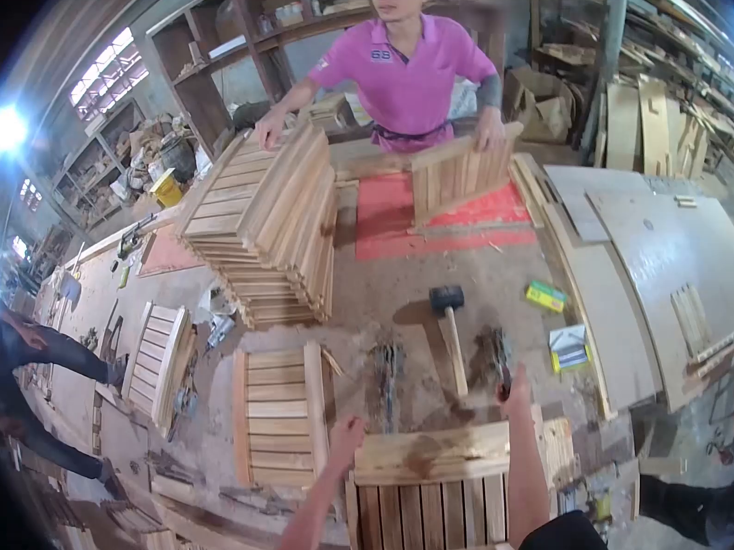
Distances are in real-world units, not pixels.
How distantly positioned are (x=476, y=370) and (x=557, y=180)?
2.607 ft

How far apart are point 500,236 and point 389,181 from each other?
0.52m

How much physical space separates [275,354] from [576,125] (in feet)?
9.13

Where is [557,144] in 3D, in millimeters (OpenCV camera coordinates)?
(1765, -1268, 2053)

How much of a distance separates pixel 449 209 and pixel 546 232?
0.36 meters

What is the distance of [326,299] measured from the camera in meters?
0.85

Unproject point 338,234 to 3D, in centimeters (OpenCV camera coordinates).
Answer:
(-10.6, -14.9, 103.7)

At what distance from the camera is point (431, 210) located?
0.96 meters

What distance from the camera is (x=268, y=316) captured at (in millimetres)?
867

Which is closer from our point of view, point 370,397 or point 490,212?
point 370,397

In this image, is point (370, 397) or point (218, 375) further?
point (218, 375)

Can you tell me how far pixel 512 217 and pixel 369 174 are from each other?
0.61 metres

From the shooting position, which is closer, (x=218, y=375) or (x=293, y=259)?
(x=293, y=259)

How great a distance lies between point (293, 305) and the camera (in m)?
0.84

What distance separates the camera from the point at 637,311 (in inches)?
22.84

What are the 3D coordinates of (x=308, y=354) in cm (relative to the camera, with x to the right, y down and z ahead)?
(-17.1, 22.9, 79.5)

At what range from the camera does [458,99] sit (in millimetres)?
2036

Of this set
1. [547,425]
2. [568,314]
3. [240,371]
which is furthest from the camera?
[240,371]

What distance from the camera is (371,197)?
1124 mm

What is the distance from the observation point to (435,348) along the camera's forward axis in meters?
0.74

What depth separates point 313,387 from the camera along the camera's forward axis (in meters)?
0.74

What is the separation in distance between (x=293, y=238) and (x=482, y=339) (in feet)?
1.87

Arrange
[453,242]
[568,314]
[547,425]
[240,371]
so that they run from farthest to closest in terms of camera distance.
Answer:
1. [453,242]
2. [240,371]
3. [568,314]
4. [547,425]
